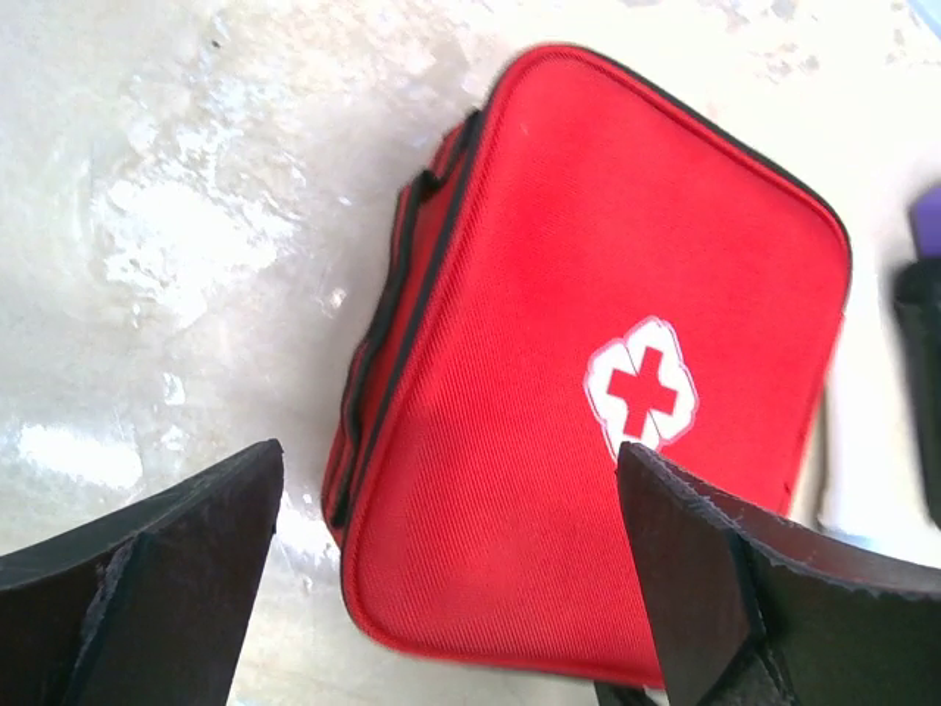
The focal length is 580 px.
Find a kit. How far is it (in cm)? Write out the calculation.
Position in the image: (590, 368)
Opposite edges: (505, 666), (666, 92)
Apparent span = √((666 - 505)² + (666 - 92)²) = 596 px
Physical span ≈ 24.9 cm
Distance = focal length · physical span / apparent span = 580 · 24.9 / 596 = 24.2 cm
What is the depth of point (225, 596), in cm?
11.2
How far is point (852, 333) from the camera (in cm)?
44.1
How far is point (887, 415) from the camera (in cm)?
46.2
